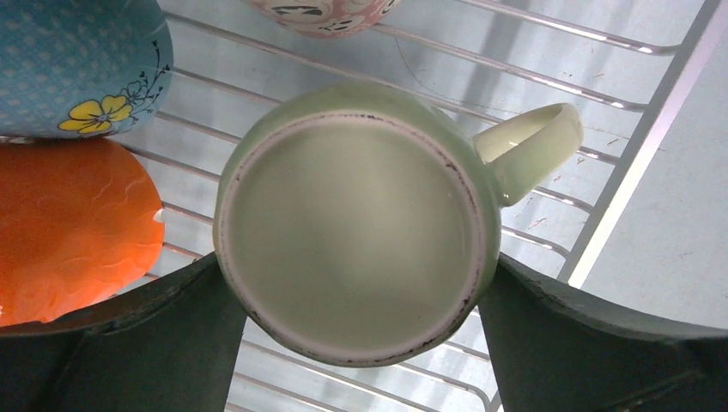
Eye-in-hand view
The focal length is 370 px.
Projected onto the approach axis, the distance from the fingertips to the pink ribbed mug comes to five centimetres.
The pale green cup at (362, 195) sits six centimetres from the gripper's fingertips.
